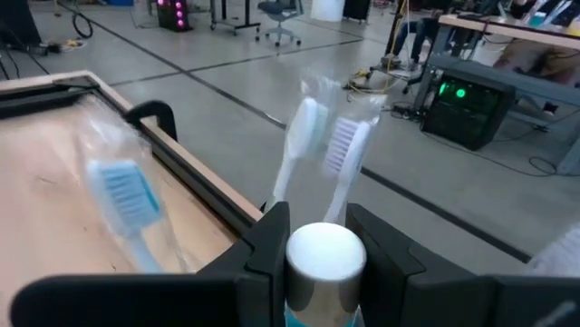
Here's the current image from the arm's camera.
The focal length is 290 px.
Question: Am I right that the white round cap seen at (325,250) is closer to the camera than the spot at pixel (215,162), or not?
Answer: yes

Question: What's the distance to the spot at pixel (485,158) from the camera position? Use a full sentence.
Answer: The picture puts the spot at pixel (485,158) at a depth of 219 cm.

Question: Of the spot at pixel (267,87) and the spot at pixel (532,34), is the latter farther from the camera?
Answer: no

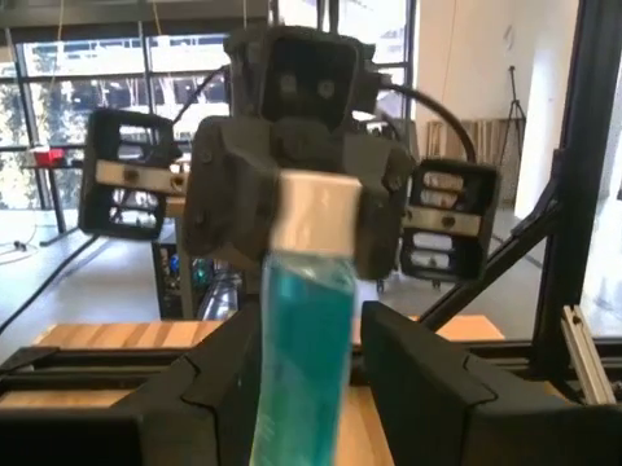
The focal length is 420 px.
Question: Am I right that the blue tube seen at (311,350) is closer to the camera than the spot at pixel (454,231), or not?
Answer: yes

Question: What's the distance to the spot at pixel (429,52) from the camera position? Use a full sentence.
Answer: The picture puts the spot at pixel (429,52) at a depth of 440 cm.

Question: Of the spot at pixel (23,95) and the spot at pixel (209,215), is the latter farther from the camera?
Answer: no

